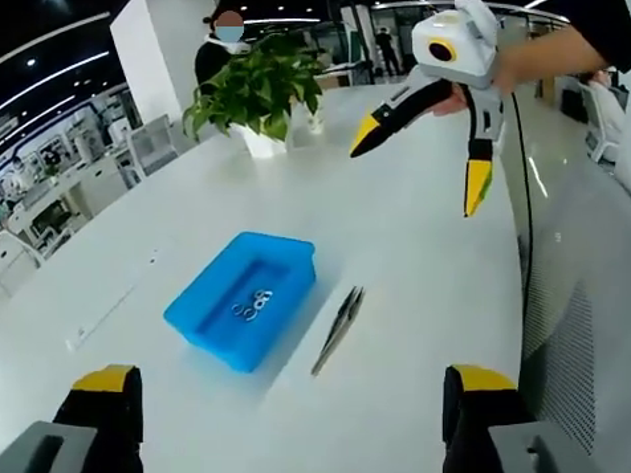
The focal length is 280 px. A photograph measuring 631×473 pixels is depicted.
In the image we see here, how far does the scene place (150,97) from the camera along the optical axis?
2697mm

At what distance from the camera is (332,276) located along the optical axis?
360 millimetres

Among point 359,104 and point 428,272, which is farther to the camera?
point 359,104

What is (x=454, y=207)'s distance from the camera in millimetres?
423

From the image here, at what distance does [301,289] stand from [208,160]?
0.747 meters

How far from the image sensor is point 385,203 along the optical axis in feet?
1.544

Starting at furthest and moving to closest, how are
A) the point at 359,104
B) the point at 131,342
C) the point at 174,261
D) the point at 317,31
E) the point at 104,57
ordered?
the point at 317,31 → the point at 104,57 → the point at 359,104 → the point at 174,261 → the point at 131,342

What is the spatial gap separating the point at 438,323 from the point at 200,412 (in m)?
0.267

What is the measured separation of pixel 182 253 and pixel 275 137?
0.369 meters

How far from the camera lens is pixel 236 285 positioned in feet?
1.225

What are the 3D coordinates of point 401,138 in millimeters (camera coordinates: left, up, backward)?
(-237, 268, -710)

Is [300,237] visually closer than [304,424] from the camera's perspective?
No

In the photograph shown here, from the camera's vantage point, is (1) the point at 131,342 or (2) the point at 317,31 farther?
(2) the point at 317,31

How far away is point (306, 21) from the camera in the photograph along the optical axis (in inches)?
175.62

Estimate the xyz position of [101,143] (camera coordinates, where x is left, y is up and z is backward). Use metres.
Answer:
(2.476, 1.128, -2.441)

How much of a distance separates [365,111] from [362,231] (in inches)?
30.47

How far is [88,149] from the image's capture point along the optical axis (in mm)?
2286

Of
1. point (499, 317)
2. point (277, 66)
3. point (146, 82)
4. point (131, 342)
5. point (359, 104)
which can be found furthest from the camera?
point (146, 82)

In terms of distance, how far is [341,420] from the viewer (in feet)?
0.689

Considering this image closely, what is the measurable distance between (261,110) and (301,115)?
0.545 metres

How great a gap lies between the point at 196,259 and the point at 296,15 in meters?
5.895

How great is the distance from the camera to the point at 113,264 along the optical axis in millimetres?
494

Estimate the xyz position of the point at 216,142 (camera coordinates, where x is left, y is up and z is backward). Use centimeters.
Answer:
(42.0, 41.2, -111.0)
